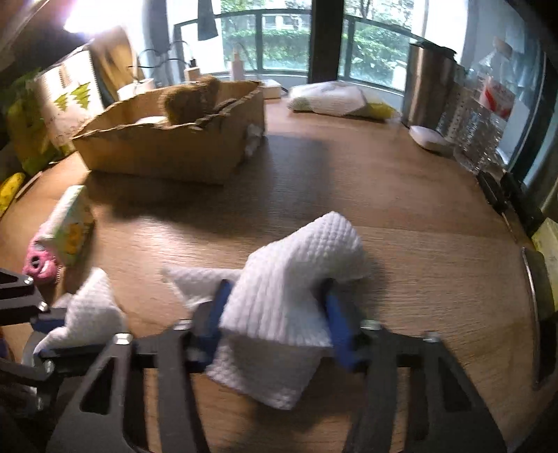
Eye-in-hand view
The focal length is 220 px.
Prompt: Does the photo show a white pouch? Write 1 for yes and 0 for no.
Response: 1

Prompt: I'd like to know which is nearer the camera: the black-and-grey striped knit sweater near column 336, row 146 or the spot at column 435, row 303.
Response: I don't see any black-and-grey striped knit sweater in this image.

